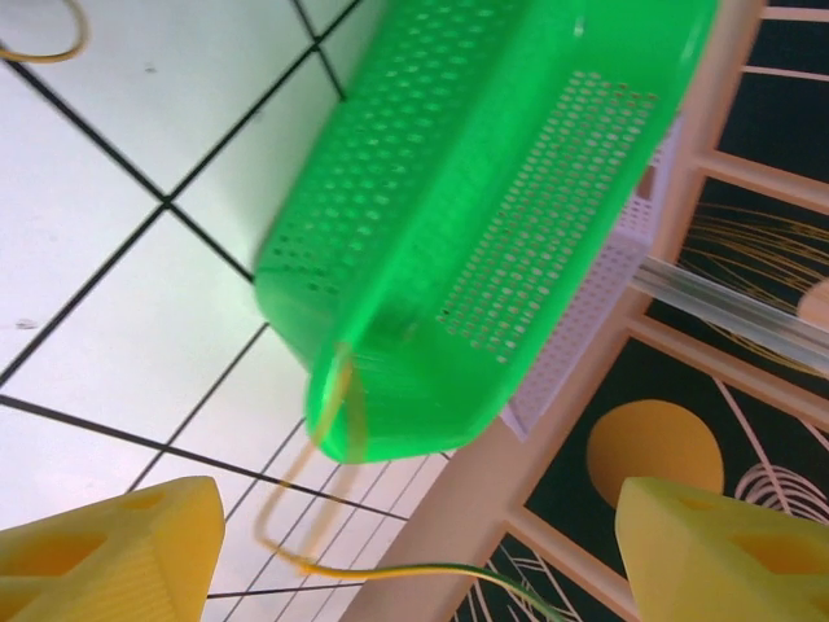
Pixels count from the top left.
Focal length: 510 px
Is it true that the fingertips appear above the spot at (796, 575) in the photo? Yes
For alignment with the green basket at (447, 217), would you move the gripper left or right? Right
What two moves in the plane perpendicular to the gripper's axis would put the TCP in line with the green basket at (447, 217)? Right by 24 mm, then down by 36 mm
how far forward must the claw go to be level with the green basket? 316 mm
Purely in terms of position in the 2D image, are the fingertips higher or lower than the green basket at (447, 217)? Lower
